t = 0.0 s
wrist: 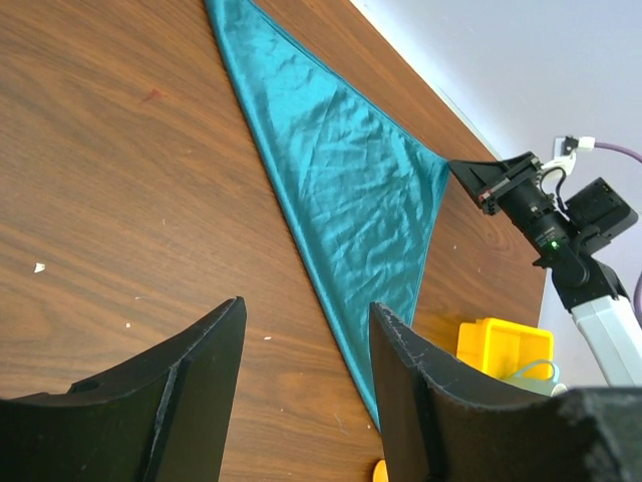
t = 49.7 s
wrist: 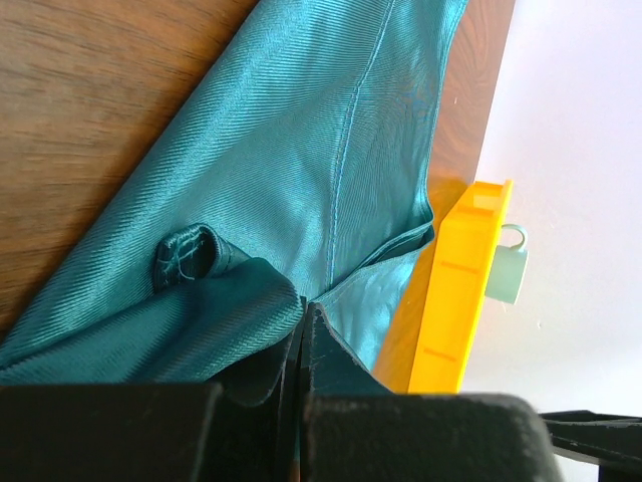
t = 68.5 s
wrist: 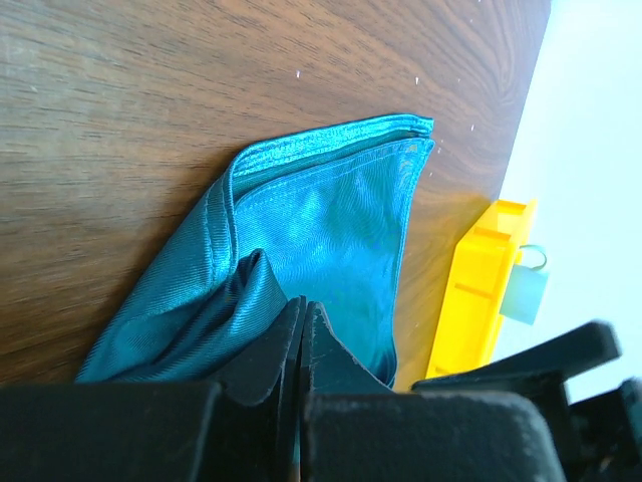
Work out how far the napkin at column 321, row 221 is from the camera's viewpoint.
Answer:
The napkin at column 321, row 221 appears at a camera distance of 16.5 centimetres.
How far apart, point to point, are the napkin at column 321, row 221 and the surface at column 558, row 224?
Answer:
A straight line from the napkin at column 321, row 221 to the surface at column 558, row 224 would be 65.9 centimetres long.
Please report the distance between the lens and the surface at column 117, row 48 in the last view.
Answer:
The surface at column 117, row 48 in the last view has a depth from the camera of 7.9 centimetres.
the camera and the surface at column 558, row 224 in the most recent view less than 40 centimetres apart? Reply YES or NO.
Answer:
NO
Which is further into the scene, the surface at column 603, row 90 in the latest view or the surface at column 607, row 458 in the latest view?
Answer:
Between the surface at column 607, row 458 in the latest view and the surface at column 603, row 90 in the latest view, the one that lies farther from the camera is the surface at column 603, row 90 in the latest view.
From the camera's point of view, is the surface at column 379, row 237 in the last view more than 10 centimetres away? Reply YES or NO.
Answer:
YES
